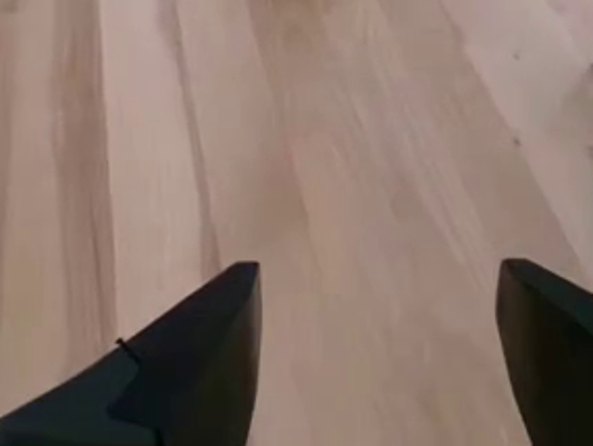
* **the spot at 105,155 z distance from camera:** 33.8 centimeters
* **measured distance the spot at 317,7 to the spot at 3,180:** 23.3 centimeters
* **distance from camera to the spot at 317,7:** 44.3 centimeters
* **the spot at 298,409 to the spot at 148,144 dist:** 15.4 centimeters
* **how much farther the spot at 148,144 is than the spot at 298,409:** 6.7 centimeters
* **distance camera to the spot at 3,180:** 31.8 centimeters
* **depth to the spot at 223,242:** 31.9 centimeters
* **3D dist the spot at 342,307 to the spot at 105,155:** 14.0 centimeters
